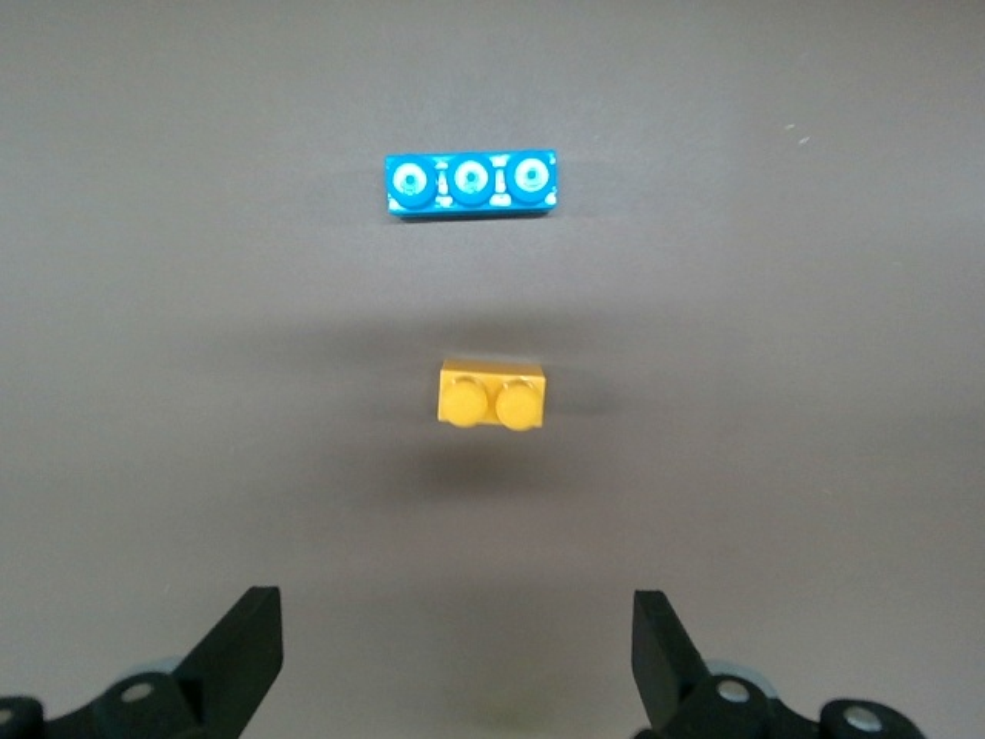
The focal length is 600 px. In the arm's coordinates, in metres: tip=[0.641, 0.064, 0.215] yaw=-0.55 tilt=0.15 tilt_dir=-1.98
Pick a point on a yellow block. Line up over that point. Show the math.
Yellow block: at (493, 396)
Going straight down, the gripper lands at: (471, 412)
Error right in the image: about 0.013 m
Error up in the image: about 0.006 m
Image right, in the arm's axes = (cos(yaw), sin(yaw)) = (cos(-0.55), sin(-0.55)) = (0.853, -0.523)
Image up, in the arm's axes = (-sin(yaw), cos(yaw)) = (0.523, 0.853)
Move = error right * image right + error up * image up = 0.013 * (0.853, -0.523) + 0.006 * (0.523, 0.853) = (0.014, -0.002) m
New position = tip + move = (0.641, 0.064) + (0.014, -0.002) = (0.655, 0.062) m
Distance to move = sqrt(0.014^2 + (-0.002)^2) = 0.014 m
Lined up to begin with (within 0.02 m)? 0.014 < 0.02, so yes
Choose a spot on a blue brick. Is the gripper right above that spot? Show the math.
Blue brick: at (470, 187)
Going straight down, the gripper lands at: (471, 412)
Error right in the image: about 0.004 m
Error up in the image: about 0.122 m
Image right, in the arm's axes = (cos(yaw), sin(yaw)) = (cos(-0.55), sin(-0.55)) = (0.853, -0.523)
Image up, in the arm's axes = (-sin(yaw), cos(yaw)) = (0.523, 0.853)
Move = error right * image right + error up * image up = 0.004 * (0.853, -0.523) + 0.122 * (0.523, 0.853) = (0.067, 0.102) m
New position = tip + move = (0.641, 0.064) + (0.067, 0.102) = (0.708, 0.166) m
Distance to move = sqrt(0.067^2 + 0.102^2) = 0.122 m
Lined up (within 0.02 m)? 0.122 >= 0.02, so no
